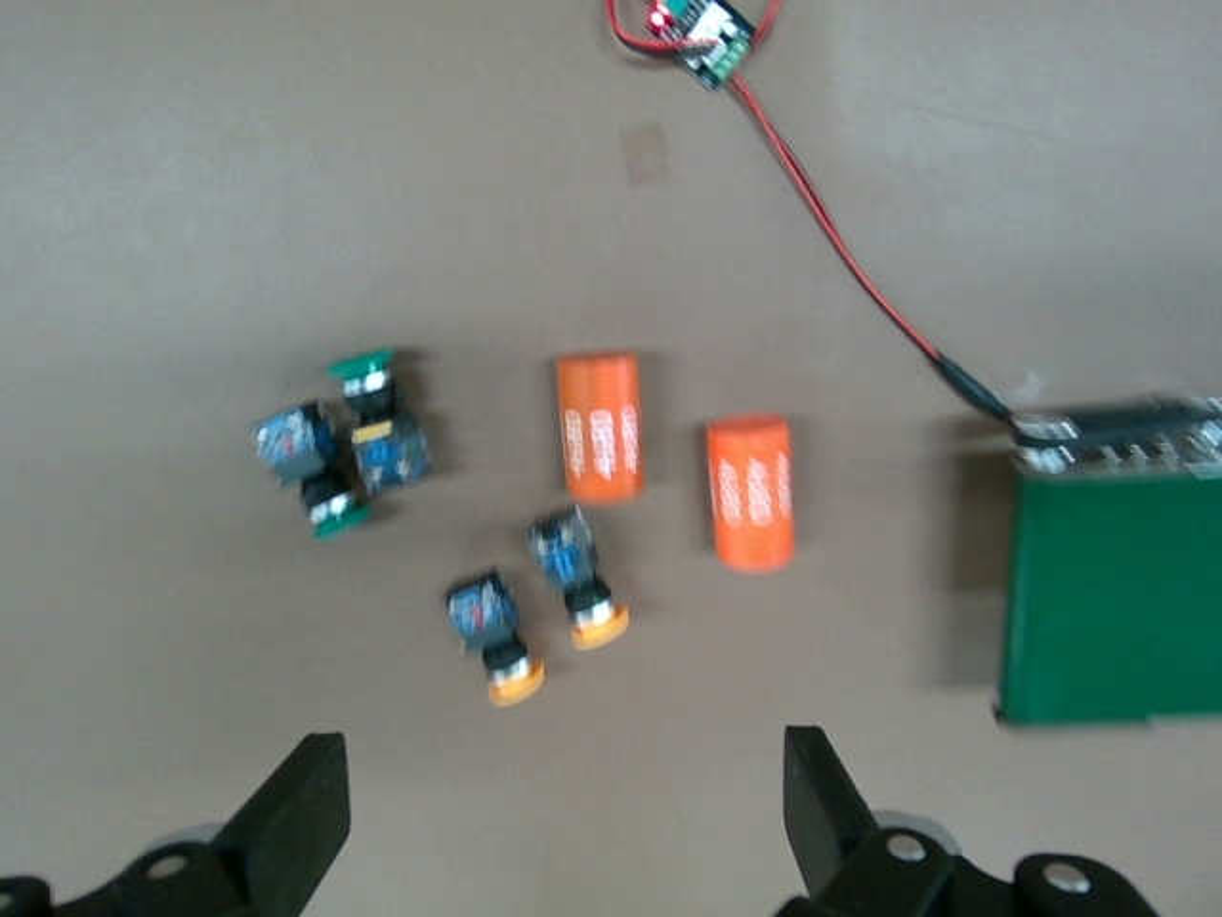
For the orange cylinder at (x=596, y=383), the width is 4.3 centimetres.
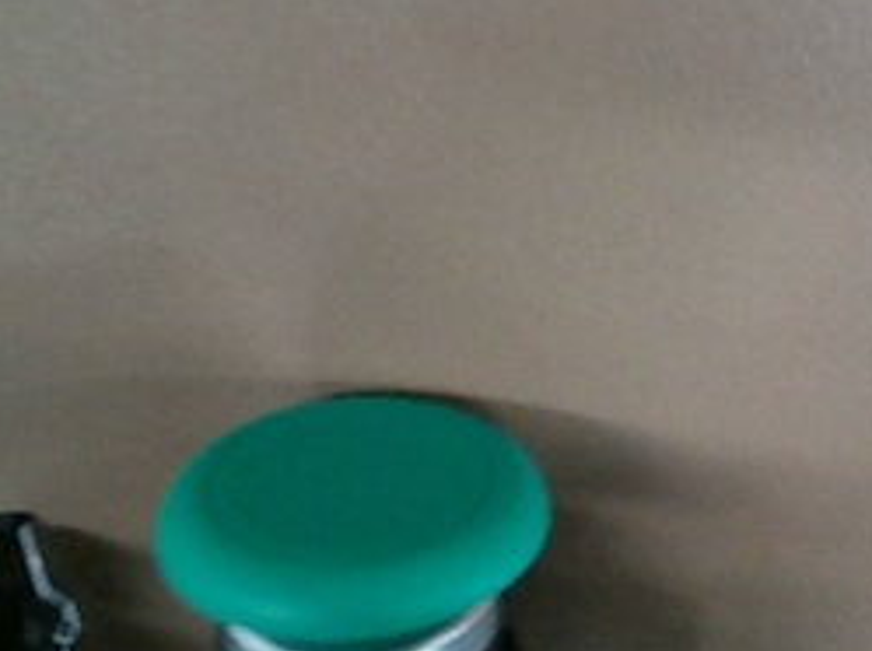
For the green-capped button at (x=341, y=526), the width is 3.9 centimetres.
